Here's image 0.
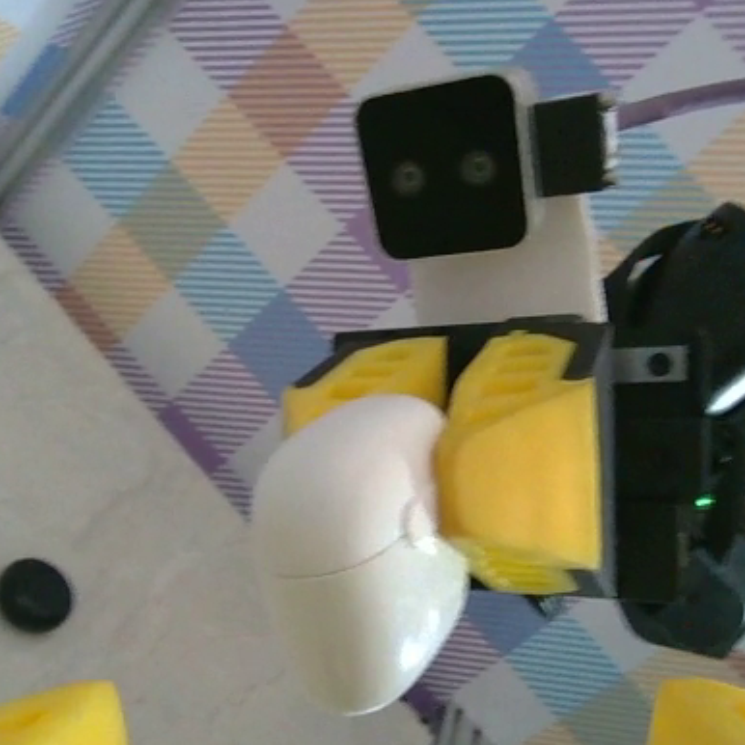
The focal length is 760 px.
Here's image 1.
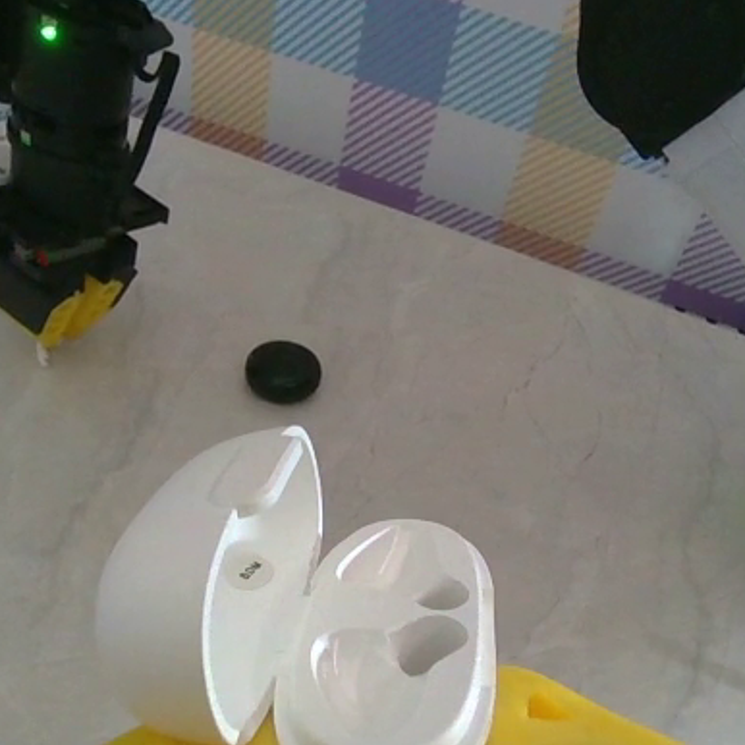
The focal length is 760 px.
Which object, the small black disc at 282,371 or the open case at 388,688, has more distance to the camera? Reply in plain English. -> Looks like the small black disc.
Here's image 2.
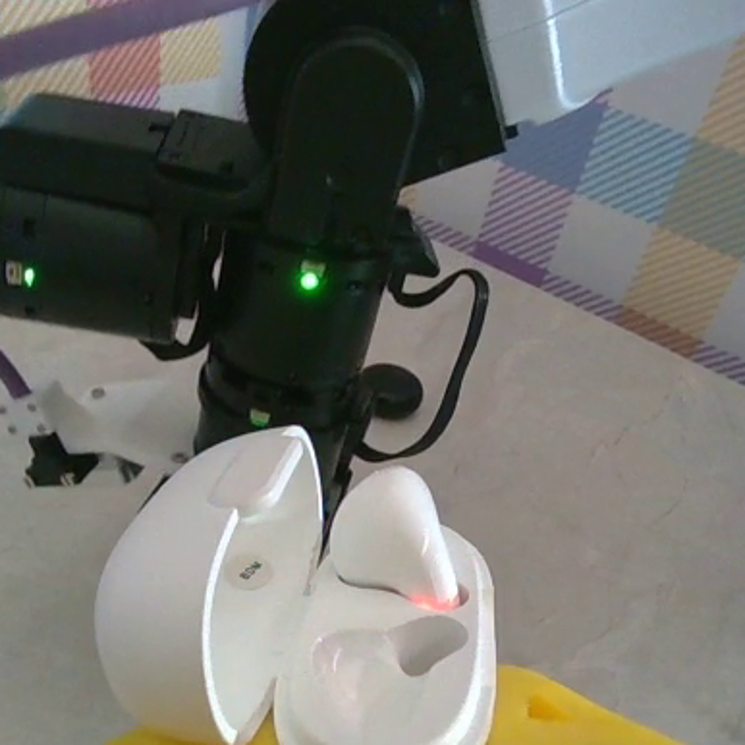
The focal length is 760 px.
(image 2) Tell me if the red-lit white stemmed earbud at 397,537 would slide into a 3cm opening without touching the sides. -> yep
